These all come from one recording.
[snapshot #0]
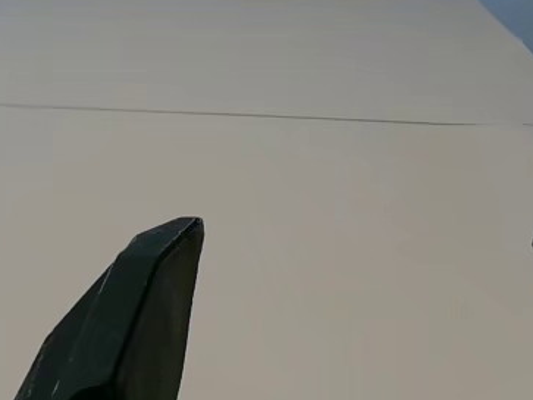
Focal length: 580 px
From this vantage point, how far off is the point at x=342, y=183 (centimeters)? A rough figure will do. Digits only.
40

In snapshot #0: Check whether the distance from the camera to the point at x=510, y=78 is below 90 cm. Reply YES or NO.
YES.

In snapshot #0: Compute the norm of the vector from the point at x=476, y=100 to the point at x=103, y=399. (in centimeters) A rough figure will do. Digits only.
50

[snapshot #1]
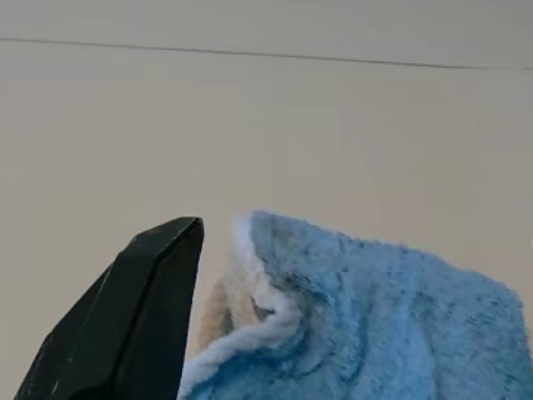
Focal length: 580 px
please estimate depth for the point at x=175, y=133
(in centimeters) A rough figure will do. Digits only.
36

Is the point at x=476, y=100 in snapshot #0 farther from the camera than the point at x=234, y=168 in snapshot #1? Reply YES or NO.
YES.

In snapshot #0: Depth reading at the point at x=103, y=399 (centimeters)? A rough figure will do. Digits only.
8

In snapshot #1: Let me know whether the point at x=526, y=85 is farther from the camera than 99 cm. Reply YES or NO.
NO.

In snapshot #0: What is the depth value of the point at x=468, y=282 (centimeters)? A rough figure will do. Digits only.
31

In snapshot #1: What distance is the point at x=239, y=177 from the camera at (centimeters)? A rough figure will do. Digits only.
33

